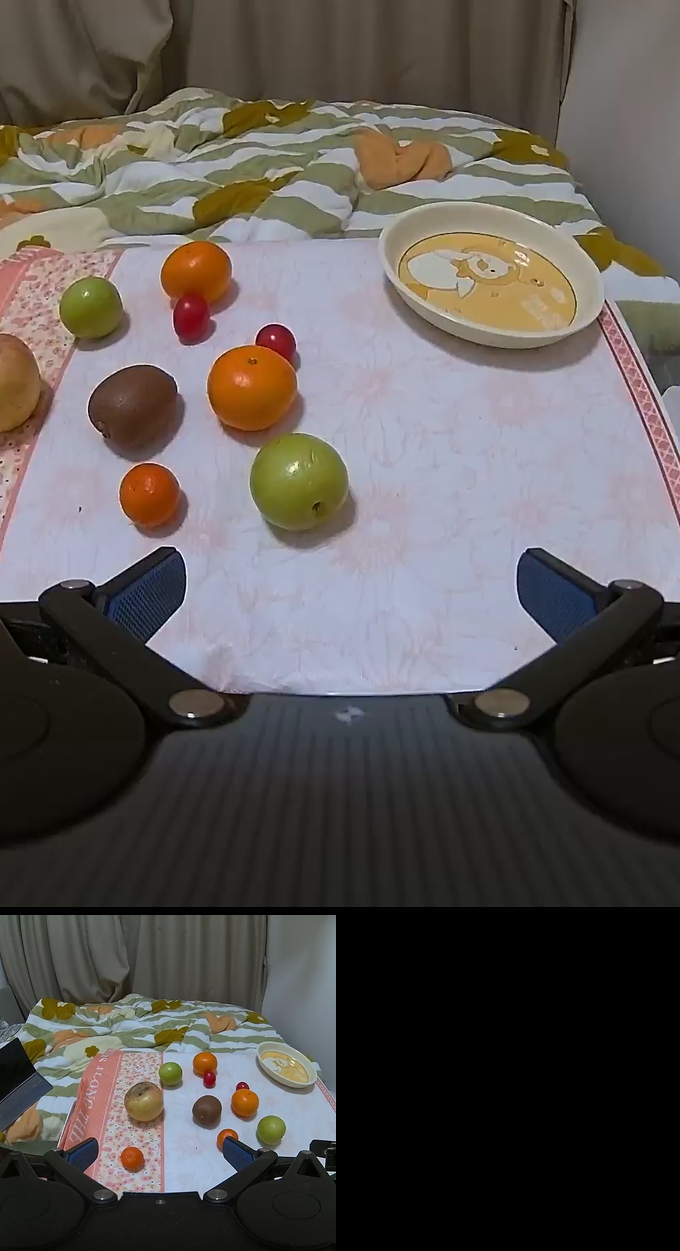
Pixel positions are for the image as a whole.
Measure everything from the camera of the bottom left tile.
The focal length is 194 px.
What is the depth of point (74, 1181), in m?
0.07
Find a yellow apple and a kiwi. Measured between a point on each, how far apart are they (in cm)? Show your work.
Yellow apple: pixel (143, 1101), depth ≈ 32.3 cm
Kiwi: pixel (206, 1111), depth ≈ 33.3 cm
Gap across the image ≈ 11.0 cm
Depth gap = 33.3 - 32.3 = 1.0 cm
Total distance = √(gap across the image² + depth gap²) = √(11.0² + 1.0²) = 11.0 cm
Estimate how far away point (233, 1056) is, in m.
0.51
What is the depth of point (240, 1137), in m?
0.33
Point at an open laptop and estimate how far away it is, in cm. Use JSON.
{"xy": [11, 1080], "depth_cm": 70.2}
